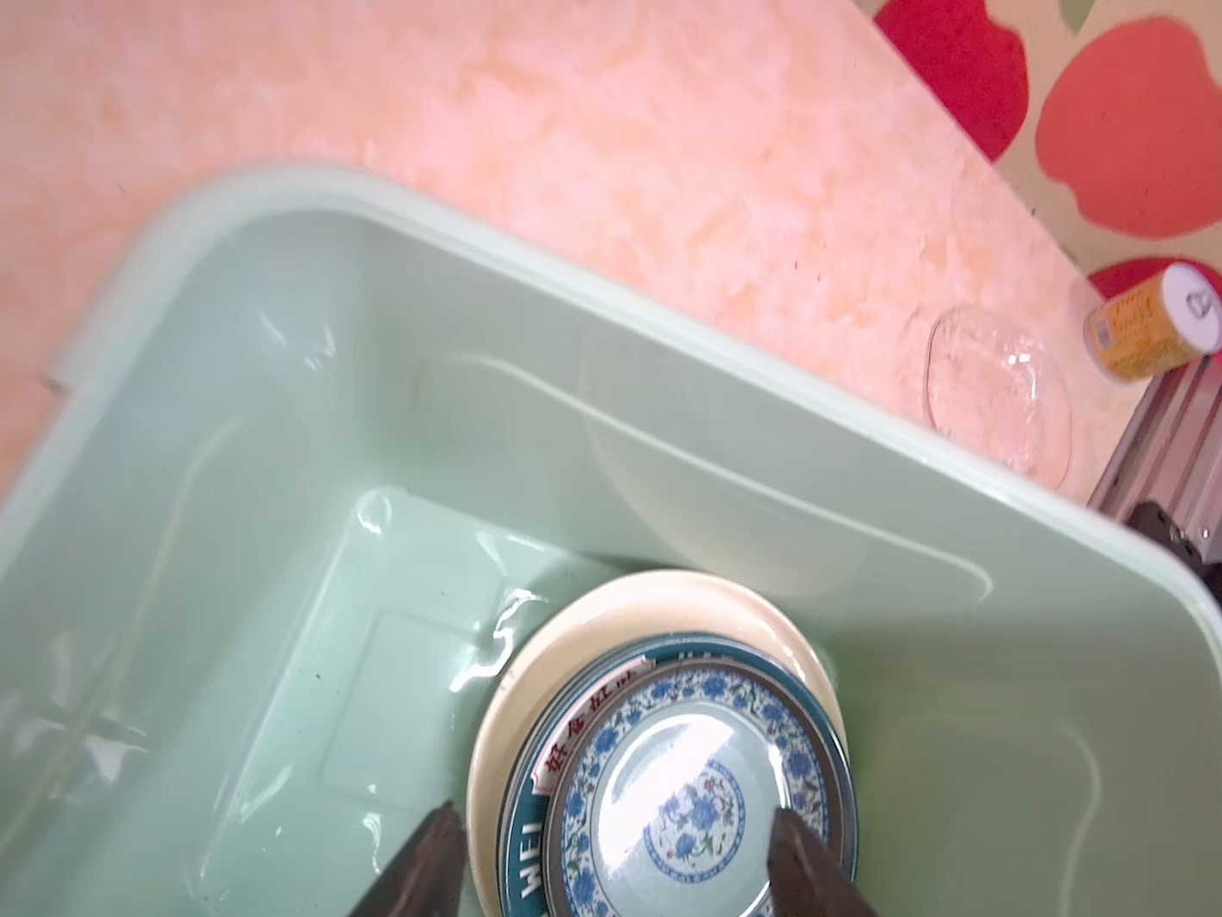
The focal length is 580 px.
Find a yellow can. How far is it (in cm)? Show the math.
Position in the image: (1149, 327)
Opposite edges: (1132, 287), (1178, 367)
Size in the image = sqrt((1178 - 1132)**2 + (367 - 287)**2) = 92 px
Physical size ~ 7.3 cm
Depth = focal length * physical size / size in the image = 580 * 7.3 / 92 = 46.0 cm
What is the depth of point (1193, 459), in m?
0.530
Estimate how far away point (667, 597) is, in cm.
30.7
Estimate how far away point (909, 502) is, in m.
0.202
